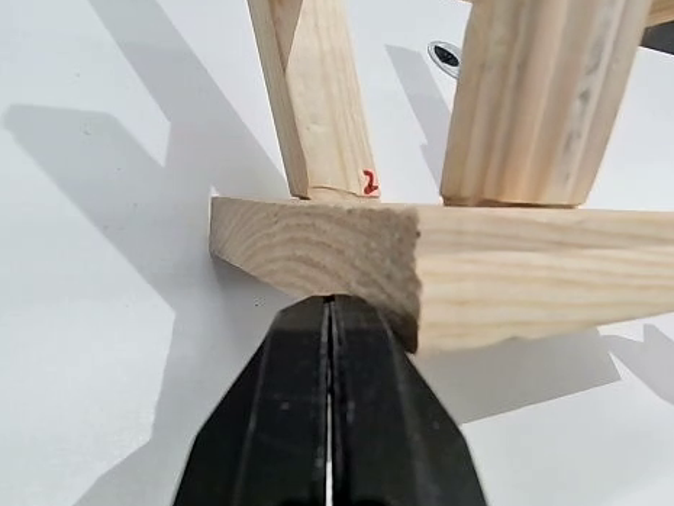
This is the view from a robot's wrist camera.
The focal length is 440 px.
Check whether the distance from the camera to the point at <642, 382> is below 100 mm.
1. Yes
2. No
2
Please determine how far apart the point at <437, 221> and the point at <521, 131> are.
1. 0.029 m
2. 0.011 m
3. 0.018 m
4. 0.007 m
1
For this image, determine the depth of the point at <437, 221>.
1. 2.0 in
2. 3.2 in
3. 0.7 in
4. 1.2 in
2
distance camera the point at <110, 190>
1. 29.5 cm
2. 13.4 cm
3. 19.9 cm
3
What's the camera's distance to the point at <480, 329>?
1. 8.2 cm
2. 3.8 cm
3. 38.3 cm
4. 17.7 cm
1
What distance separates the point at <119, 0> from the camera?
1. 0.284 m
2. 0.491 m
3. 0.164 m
1
